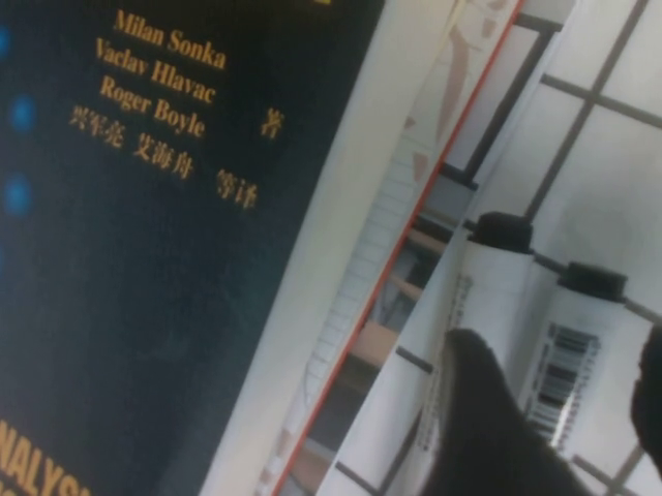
Give an estimate of the overall length of the black cap at 502,231.
A) 0.013 m
B) 0.026 m

A

Looking at this photo, what's the depth of the black cap at 502,231?
A) 0.151 m
B) 0.213 m
C) 0.107 m

A

